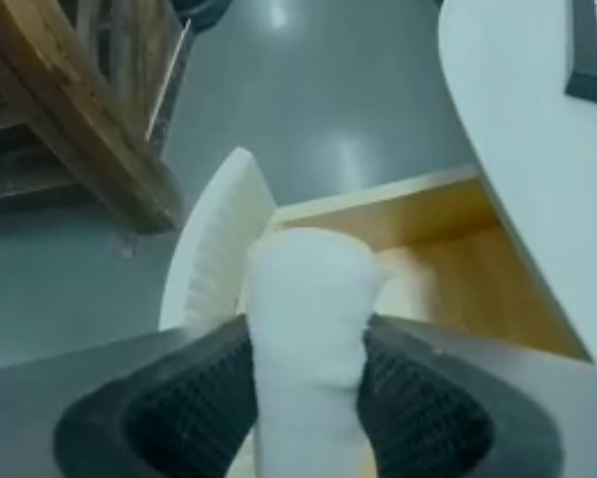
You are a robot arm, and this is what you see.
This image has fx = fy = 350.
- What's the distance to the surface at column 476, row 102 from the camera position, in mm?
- ~142mm.
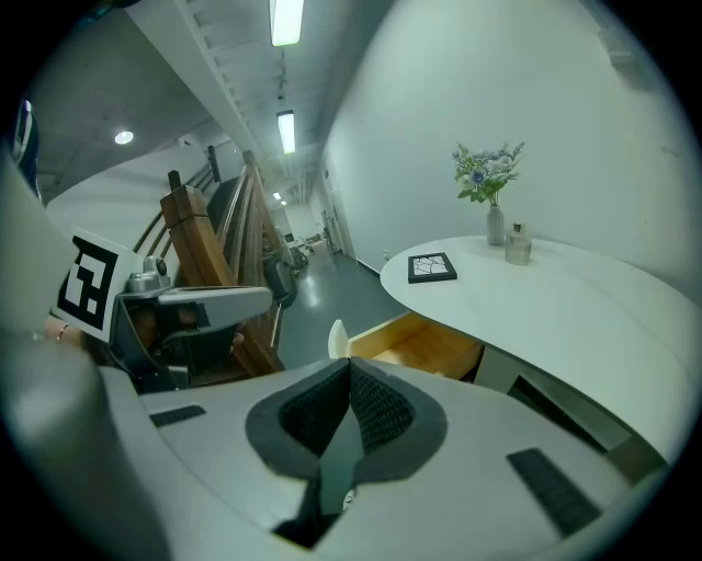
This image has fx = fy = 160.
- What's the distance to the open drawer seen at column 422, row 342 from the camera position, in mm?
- ~480mm.
